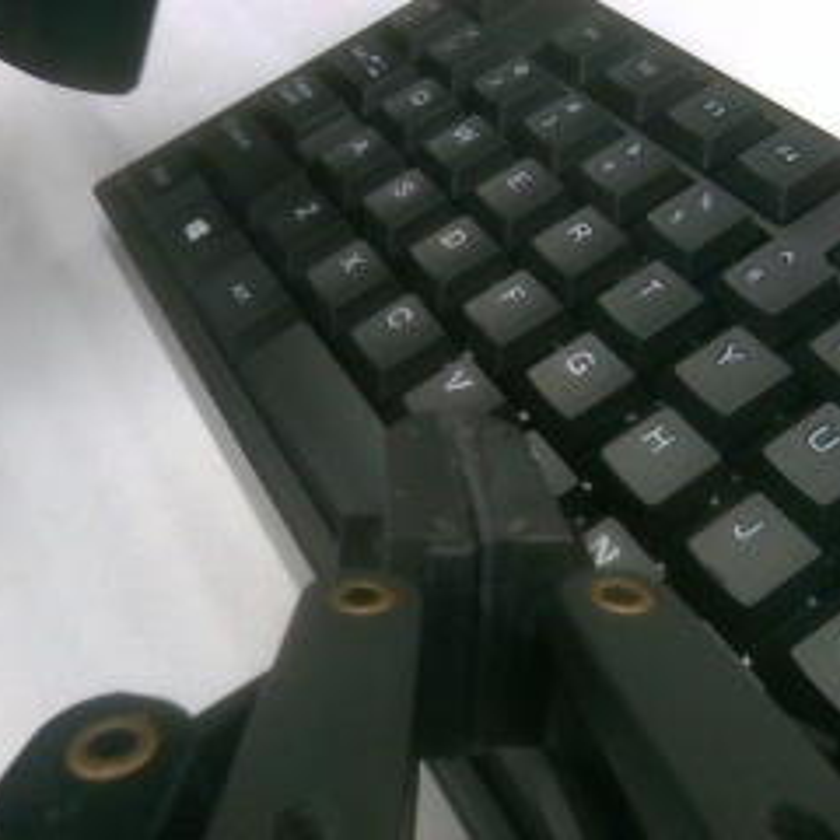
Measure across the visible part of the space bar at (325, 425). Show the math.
Physical size ≈ 1.7 cm
Opposite edges: (285, 450), (366, 401)
Size in the image = √((366 - 285)² + (450 - 401)²) = 95 px
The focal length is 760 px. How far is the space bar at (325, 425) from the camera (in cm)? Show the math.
Distance from the camera = focal length · physical size / size in the image = 760 · 1.7 / 95 = 13.6 cm
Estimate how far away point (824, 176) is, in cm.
13.9
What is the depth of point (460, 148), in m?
0.161
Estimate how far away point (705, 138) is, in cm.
14.8
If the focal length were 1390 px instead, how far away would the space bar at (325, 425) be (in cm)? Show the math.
Distance from the camera = focal length · physical size / size in the image = 1390 · 1.7 / 95 = 24.9 cm
